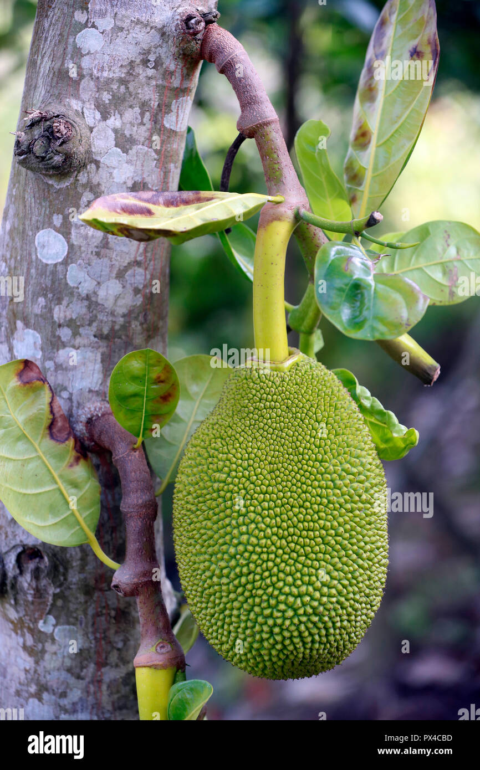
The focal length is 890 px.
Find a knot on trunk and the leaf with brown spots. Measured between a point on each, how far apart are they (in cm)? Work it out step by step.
Knot on trunk: at (52, 141), depth ≈ 69.3 cm
Leaf with brown spots: at (173, 213), depth ≈ 61.2 cm
Offset in the image plane ≈ 12.4 cm
Depth offset = 69.3 - 61.2 = 8.1 cm
Straight-line distance = √(offset in the image plane² + depth offset²) = √(12.4² + 8.1²) = 14.8 cm
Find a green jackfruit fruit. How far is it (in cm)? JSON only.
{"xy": [282, 523], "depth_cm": 63.8}
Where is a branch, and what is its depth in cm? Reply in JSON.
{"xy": [139, 545], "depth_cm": 70.4}
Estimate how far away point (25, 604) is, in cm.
75.5
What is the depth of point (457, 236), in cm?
74.7
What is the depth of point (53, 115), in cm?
69.4
